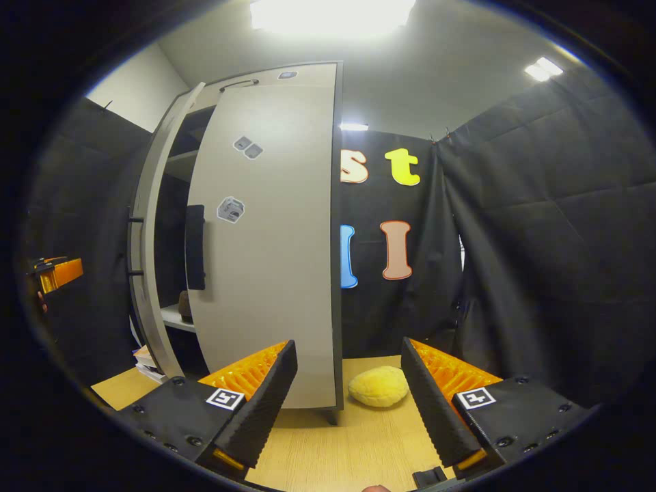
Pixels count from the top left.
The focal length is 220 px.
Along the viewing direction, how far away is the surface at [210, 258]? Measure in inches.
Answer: 11.6 inches
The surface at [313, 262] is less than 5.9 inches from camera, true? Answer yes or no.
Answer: no
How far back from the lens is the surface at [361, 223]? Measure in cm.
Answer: 100.8 centimetres
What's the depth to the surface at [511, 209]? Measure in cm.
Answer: 67.1 centimetres
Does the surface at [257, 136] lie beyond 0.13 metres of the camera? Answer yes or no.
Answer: yes
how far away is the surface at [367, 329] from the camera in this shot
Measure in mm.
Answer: 988 millimetres
